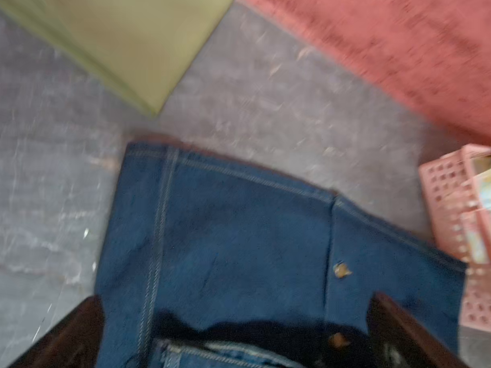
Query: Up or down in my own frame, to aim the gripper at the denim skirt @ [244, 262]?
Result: In the tool frame, the vertical direction toward the denim skirt @ [244, 262] is down.
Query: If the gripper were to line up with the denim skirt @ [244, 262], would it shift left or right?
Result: From the hand's current position, the denim skirt @ [244, 262] is to the right.
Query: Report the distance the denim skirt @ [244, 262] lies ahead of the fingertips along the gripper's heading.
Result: In the pointing direction, the distance still to close between the jaws and the denim skirt @ [244, 262] is 15.4 cm.
